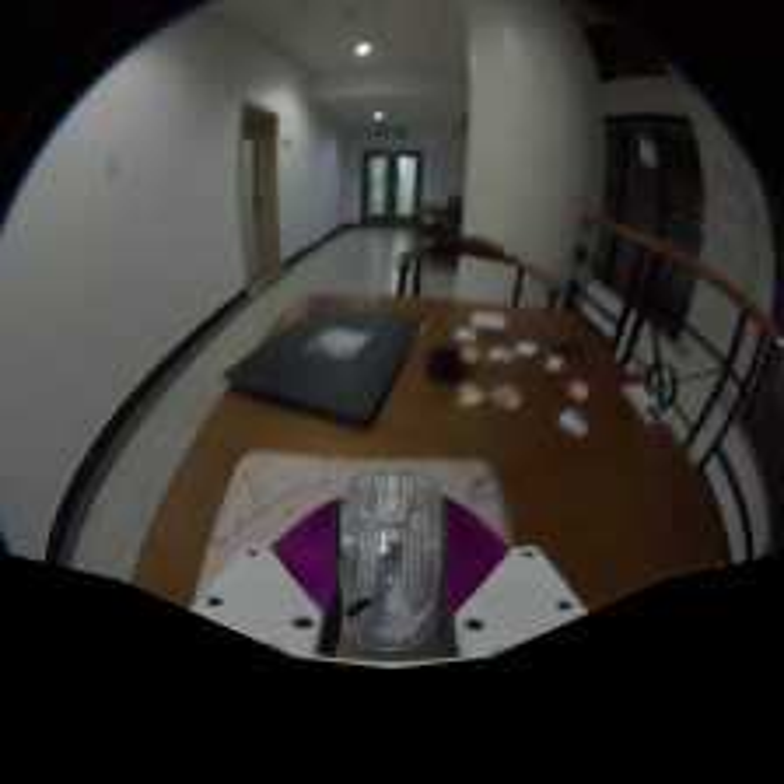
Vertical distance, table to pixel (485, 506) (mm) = 0
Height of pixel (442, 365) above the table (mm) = 21
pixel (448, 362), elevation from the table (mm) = 26
